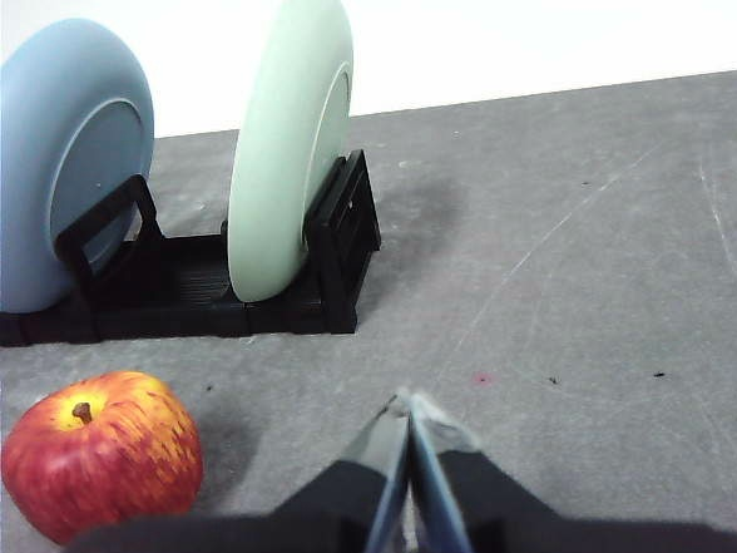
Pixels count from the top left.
Input: For the gripper to line up with the plate @ (77, 134), what vertical move in the gripper's frame is needed? Round it. Reply in plain English.
Output: Estimate: 4 cm up.
Input: Tell me how much farther the gripper must advance to line up with the apple @ (104, 452). Round it. Reply in plain English.
Output: That'd be 7 cm.
Input: If I want the fingers aimed exactly at the apple @ (104, 452), how do I shift them without going forward? Round it. Reply in plain English.
Output: Shift 12 cm left and 6 cm down.
